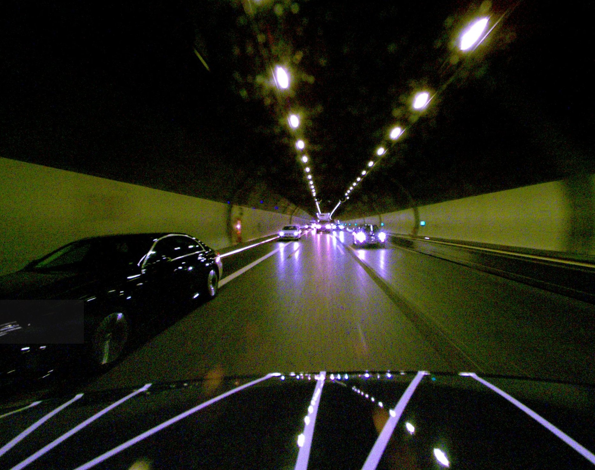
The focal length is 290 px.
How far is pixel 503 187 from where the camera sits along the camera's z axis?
1461 centimetres

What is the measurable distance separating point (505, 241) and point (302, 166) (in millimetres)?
18625

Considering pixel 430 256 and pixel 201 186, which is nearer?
pixel 430 256

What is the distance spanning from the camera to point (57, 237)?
809cm

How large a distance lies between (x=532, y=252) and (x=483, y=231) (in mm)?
6096

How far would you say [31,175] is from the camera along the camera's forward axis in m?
7.26

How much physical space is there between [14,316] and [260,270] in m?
7.98

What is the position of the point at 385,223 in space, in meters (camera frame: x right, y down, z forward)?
(14.73, -1.93, 46.67)

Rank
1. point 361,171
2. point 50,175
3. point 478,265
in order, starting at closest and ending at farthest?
1. point 50,175
2. point 478,265
3. point 361,171

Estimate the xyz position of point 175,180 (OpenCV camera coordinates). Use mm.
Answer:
(-5171, -2380, 13153)

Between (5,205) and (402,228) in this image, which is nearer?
(5,205)

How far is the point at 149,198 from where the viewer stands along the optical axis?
1180cm

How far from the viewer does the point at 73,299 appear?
3488mm

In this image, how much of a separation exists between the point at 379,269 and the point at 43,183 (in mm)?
9429

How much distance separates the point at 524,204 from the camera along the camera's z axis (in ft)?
44.0

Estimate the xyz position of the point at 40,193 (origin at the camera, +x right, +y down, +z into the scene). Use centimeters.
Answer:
(-609, -100, 760)

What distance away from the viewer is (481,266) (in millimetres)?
8086

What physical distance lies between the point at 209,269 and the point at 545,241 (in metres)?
14.1

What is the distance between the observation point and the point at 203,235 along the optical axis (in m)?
16.9

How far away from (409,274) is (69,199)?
9695 millimetres

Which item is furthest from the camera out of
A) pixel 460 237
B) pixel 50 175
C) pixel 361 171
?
pixel 361 171

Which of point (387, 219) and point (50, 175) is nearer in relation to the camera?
point (50, 175)

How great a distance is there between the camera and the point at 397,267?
995cm
